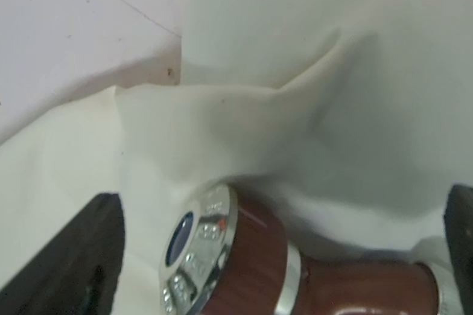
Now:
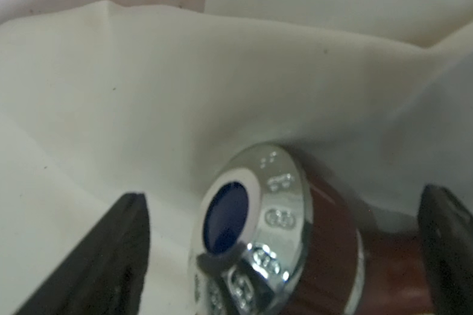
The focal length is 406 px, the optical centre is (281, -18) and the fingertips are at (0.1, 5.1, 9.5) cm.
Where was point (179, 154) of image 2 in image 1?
[163, 196]
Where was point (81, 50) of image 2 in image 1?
[98, 124]
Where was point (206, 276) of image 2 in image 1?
[161, 283]
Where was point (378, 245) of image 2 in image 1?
[314, 270]
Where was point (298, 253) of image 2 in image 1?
[218, 259]
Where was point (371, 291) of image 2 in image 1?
[303, 306]
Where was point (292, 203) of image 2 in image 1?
[219, 222]
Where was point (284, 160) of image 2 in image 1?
[223, 192]
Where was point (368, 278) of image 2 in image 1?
[301, 294]
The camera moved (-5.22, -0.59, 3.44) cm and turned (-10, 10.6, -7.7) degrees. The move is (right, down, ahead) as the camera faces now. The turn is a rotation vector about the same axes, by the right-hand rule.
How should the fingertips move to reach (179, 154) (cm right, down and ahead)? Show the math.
Same point in image 1: (163, 196)
Lens distortion: small
Without the rotation = (163, 196) rotated by (10, -10.6, 7.7) degrees = (64, 103)
Shift in x = 64 - 179 = -115 px
Pixels from centre = 64 - 281 = -217 px
Depth = (focal length * move right - pixels from centre * move ahead) / shift = (406 * (-5.22) - (-217) * 3.44) / (-115) = (-2119.32 - (-746.48)) / (-115) = -1372.84 / (-115) = 11.9 cm
Right of the camera: about -3.0 cm
Down from the camera: about 4.7 cm
Offset = (right, down, depth) - fingertips = (-3.0, 4.7, 11.9) - (0.1, 5.1, 9.5) = (-3.1, -0.4, 2.4) cm
Would closing now pinch that exact spot? no
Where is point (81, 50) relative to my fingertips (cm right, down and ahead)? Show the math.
Same point in image 1: (98, 124)
Lens distortion: small
Without the rotation = (98, 124) rotated by (10, -10.6, 7.7) degrees = (-6, 27)
Shift in x = -6 - 81 = -87 px
Pixels from centre = -6 - 281 = -287 px
Depth = (focal length * move right - pixels from centre * move ahead) / shift = (406 * (-5.22) - (-287) * 3.44) / (-87) = (-2119.32 - (-987.28)) / (-87) = -1132.04 / (-87) = 13.0 cm
Right of the camera: about -6.4 cm
Down from the camera: about 2.0 cm
Offset = (right, down, depth) - fingertips = (-6.4, 2.0, 13.0) - (0.1, 5.1, 9.5) = (-6.5, -3.1, 3.5) cm
Would closing now pinch that exact spot? no
